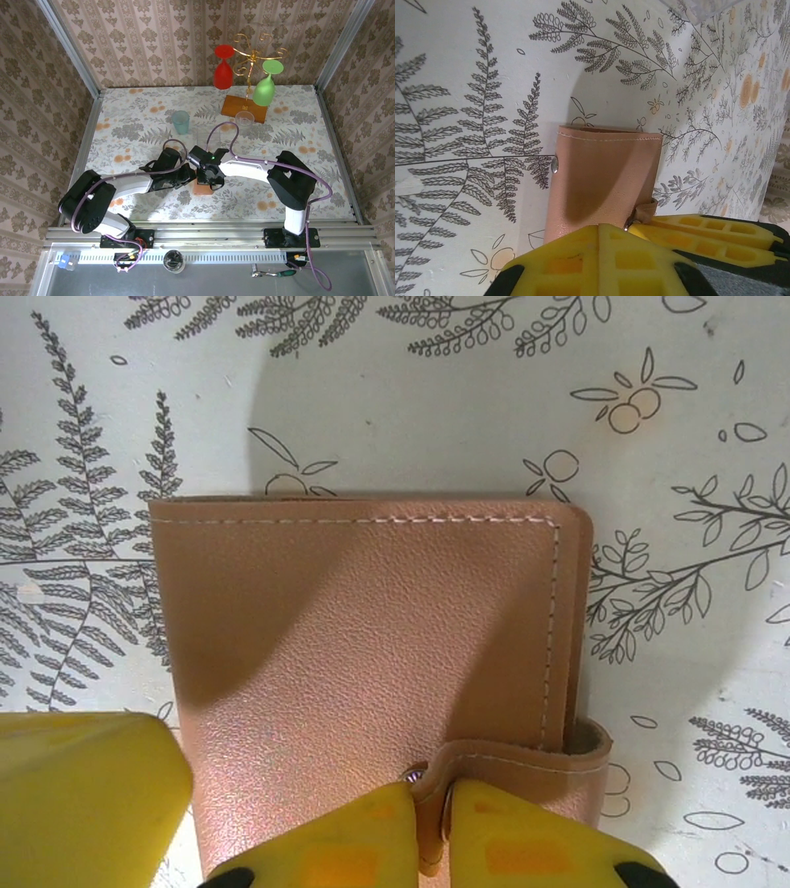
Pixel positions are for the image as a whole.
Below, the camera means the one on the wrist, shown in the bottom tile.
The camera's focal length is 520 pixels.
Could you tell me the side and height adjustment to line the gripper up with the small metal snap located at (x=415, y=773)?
Left by 0.1 inches and up by 0.2 inches
